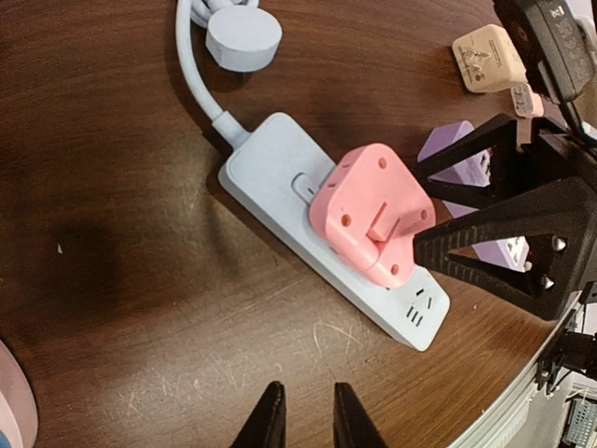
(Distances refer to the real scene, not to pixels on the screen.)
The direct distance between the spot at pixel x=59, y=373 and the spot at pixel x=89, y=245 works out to 7 cm.
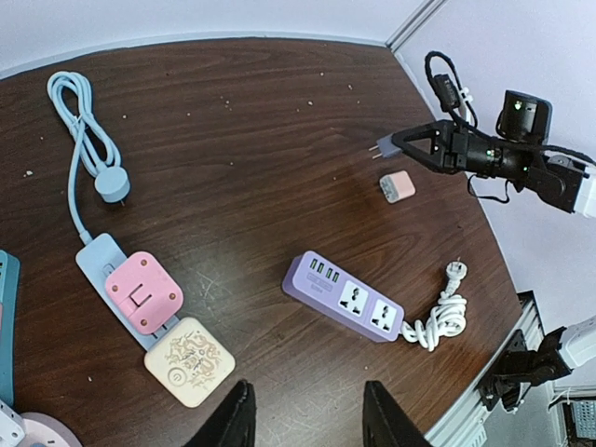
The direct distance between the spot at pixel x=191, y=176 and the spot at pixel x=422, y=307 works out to 37 cm.
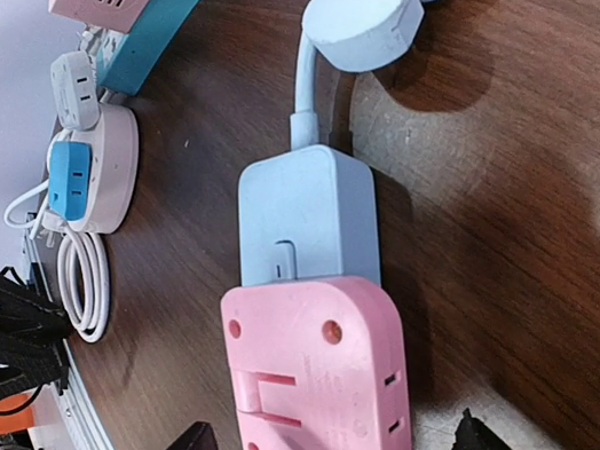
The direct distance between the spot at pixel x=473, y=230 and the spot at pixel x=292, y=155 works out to 6 cm.
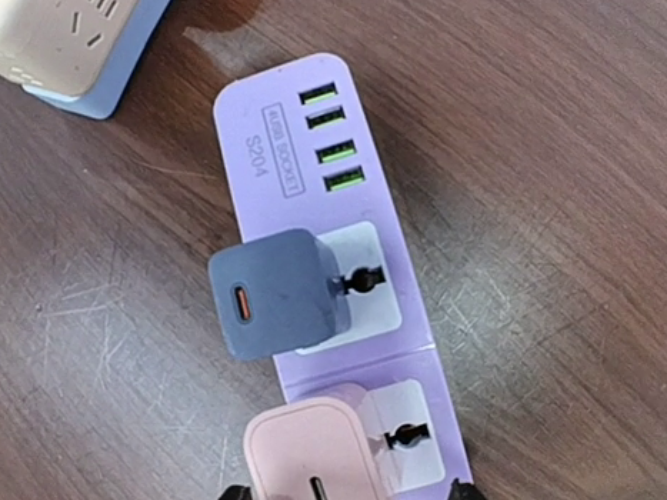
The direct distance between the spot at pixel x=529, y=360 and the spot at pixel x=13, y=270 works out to 23 cm.
